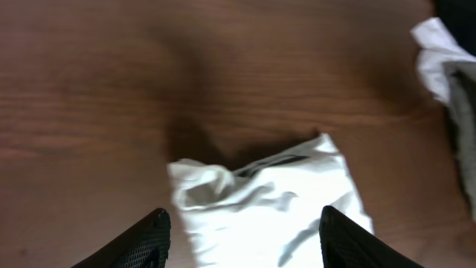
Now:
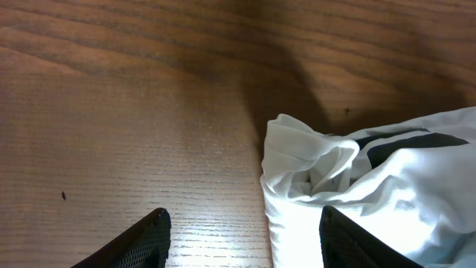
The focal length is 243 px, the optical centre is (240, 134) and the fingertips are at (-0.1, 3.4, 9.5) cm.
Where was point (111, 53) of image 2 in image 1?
[64, 137]
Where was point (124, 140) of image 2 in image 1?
[75, 198]
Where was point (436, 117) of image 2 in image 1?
[301, 146]
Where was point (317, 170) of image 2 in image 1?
[209, 190]
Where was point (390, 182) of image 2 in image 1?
[257, 190]
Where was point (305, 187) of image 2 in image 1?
[199, 199]
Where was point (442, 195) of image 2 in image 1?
[294, 193]
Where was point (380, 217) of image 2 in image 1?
[249, 211]
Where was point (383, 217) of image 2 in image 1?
[251, 211]
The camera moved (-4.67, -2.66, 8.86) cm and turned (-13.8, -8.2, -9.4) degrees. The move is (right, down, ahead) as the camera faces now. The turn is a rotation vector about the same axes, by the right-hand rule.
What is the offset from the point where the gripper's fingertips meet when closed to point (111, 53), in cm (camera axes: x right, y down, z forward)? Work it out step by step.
Match in image 1: (64, 137)
Lens distortion: small
Corrected for the turn = (64, 137) rotated by (13.8, 8.2, 9.4) degrees = (113, 55)
Parallax in x = 113 - 111 = 2 px, too small to triangulate
Depth by eye ~ 18.0 cm
Right of the camera = (x - centre x) * depth / focal length = (111 - 240) * 18.0 / 243 = -9.6 cm
Down from the camera = (y - centre y) * depth / focal length = (53 - 134) * 18.0 / 243 = -6.0 cm
From the fingertips = (right, down, depth) - fingertips = (-9.6, -6.0, 18.0) - (-0.1, 3.4, 9.5) = (-9.5, -9.4, 8.5) cm
Between the fingers? no
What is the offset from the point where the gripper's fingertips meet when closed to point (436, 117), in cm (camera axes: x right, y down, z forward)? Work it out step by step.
Match in image 1: (301, 146)
Lens distortion: small
Corrected for the turn = (301, 146) rotated by (13.8, 8.2, 9.4) degrees = (343, 100)
Parallax in x = 343 - 436 = -93 px
Pixels from centre = 343 - 240 = 103 px
Depth = (focal length * move right - pixels from centre * move ahead) / parallax = (243 * (-4.67) - 103 * 8.86) / (-93) = (-1134.81 - 912.58) / (-93) = -2047.39 / (-93) = 22.0 cm
Right of the camera ~ 18.1 cm
Down from the camera ~ -1.6 cm
From the fingertips = (right, down, depth) - fingertips = (18.1, -1.6, 22.0) - (-0.1, 3.4, 9.5) = (18.2, -5.0, 12.5) cm
Between the fingers? no
